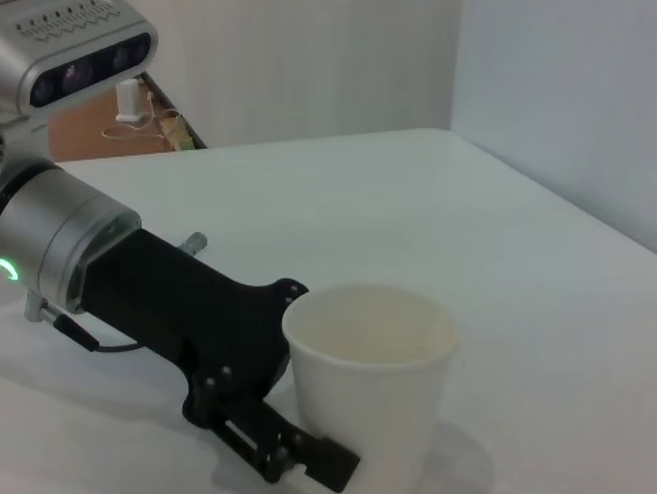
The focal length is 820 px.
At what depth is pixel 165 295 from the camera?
34.0cm

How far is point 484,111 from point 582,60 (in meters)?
0.133

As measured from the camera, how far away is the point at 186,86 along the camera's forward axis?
2.282 meters

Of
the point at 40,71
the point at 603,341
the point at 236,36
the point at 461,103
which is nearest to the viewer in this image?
the point at 40,71

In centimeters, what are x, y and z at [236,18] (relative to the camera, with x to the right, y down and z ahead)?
(-19.5, -48.4, 175.8)

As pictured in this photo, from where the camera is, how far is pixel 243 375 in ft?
1.059

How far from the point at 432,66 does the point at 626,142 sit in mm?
465

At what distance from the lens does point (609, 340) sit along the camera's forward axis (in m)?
0.472

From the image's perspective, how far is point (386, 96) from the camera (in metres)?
1.163

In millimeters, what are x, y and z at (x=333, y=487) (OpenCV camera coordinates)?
(2, 94, 321)

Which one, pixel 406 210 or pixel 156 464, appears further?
pixel 406 210

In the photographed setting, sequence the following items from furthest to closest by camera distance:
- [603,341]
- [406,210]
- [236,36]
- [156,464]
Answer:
[236,36], [406,210], [603,341], [156,464]

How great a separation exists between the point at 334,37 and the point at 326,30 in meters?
0.033

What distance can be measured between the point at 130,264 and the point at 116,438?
8.7 centimetres

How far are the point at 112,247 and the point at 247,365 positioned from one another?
0.079 m

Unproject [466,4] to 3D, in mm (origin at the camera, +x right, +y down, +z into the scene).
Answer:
(124, -217, 745)

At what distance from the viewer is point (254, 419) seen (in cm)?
32.0

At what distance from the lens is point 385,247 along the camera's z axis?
0.565 m

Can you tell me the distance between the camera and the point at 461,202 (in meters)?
0.640

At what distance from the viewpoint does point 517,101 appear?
27.55 inches

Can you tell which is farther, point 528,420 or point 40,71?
point 528,420

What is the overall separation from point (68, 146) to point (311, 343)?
239.7cm

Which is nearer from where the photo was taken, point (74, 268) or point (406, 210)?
point (74, 268)
